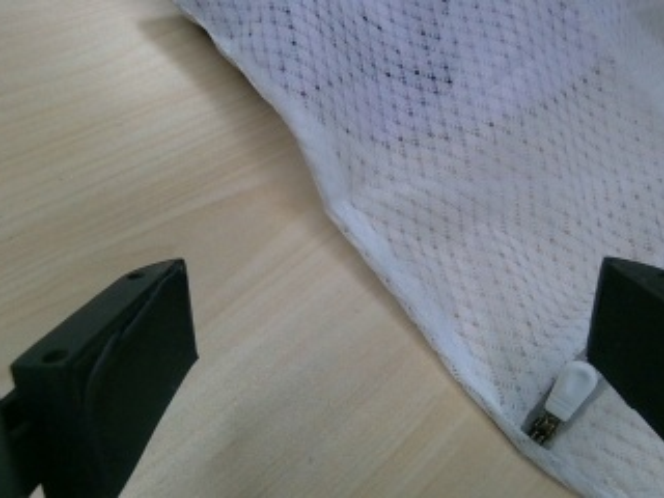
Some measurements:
Point (90, 233) — depth in cm? Roughly is fine. Write numbers in words. Seventeen centimetres
Say the depth of point (629, 61). (in cm) Roughly is fine. Write numbers in words. Twenty-three centimetres
how about point (144, 287), is it farther than 4 centimetres from the camera Yes
Please report the distance between the lens and point (202, 382). (in cm) Roughly is fine. Write numbers in words. Fifteen centimetres
